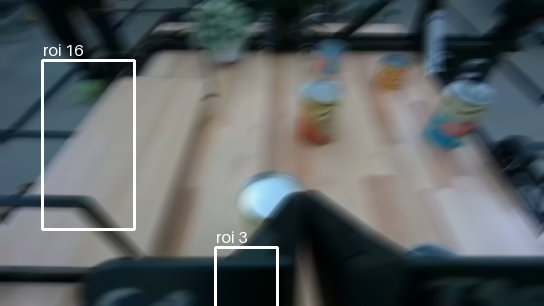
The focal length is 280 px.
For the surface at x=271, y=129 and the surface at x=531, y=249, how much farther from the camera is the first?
approximately 16.9 cm
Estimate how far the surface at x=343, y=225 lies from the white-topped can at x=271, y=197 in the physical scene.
approximately 23.7 cm
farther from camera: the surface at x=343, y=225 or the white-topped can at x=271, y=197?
the white-topped can at x=271, y=197
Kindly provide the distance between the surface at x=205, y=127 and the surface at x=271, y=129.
approximately 12.9 cm
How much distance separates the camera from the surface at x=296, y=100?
approximately 59.8 cm
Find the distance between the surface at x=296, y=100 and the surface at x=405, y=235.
approximately 34.6 cm
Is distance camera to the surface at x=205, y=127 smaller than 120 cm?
yes
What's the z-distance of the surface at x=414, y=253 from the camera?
approximately 28.8 cm
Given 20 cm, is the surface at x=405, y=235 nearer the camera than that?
no
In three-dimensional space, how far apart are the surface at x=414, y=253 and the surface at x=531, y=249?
approximately 21.1 cm
